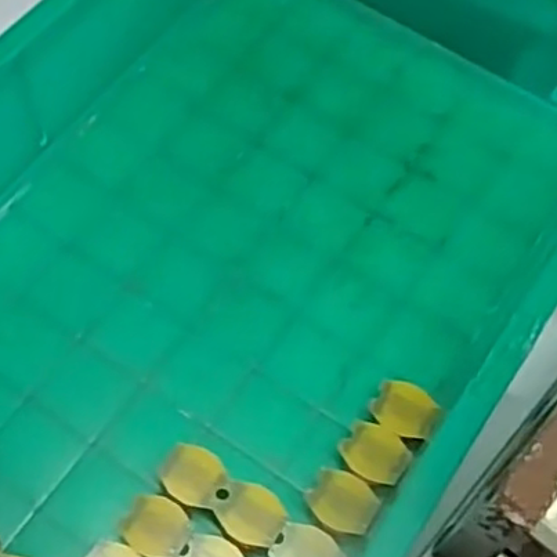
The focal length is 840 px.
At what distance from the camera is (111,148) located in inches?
18.68

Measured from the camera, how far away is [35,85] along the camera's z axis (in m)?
0.434

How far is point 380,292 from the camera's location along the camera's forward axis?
17.54 inches

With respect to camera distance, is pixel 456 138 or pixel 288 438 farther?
pixel 456 138

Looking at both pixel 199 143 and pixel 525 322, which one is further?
pixel 199 143

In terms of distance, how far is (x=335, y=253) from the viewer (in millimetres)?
455

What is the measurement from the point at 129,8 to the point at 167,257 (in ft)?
0.465

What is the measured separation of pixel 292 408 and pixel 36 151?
19.9 centimetres

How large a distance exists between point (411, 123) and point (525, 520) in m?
0.295

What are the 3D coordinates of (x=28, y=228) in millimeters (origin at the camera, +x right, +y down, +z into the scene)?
(-133, -26, 445)

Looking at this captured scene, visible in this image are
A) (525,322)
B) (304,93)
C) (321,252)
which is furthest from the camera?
(304,93)

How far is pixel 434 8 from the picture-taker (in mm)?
517

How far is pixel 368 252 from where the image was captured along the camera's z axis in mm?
458

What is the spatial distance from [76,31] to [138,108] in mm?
61

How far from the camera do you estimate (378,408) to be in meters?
0.396

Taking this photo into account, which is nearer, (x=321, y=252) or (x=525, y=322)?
(x=525, y=322)

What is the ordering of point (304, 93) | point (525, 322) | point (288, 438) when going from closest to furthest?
1. point (525, 322)
2. point (288, 438)
3. point (304, 93)

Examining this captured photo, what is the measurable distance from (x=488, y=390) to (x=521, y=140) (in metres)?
0.207

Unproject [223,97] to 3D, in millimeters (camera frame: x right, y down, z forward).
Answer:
(-33, -104, 497)

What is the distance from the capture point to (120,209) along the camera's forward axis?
45.6cm

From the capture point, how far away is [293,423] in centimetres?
40.6

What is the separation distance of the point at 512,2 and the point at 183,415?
0.953ft

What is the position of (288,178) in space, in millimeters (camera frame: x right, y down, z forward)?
(5, -55, 475)
